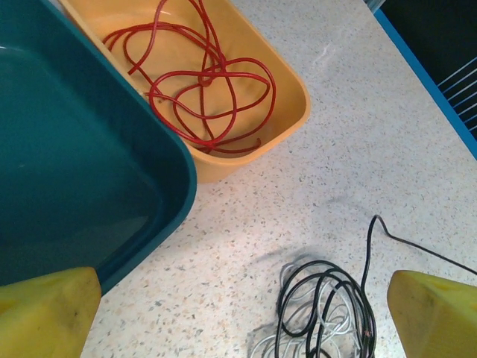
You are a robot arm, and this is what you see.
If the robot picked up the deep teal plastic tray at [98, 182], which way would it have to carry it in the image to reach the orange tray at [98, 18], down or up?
up
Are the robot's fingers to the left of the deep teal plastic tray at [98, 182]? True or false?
False
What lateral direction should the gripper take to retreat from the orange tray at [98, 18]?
right
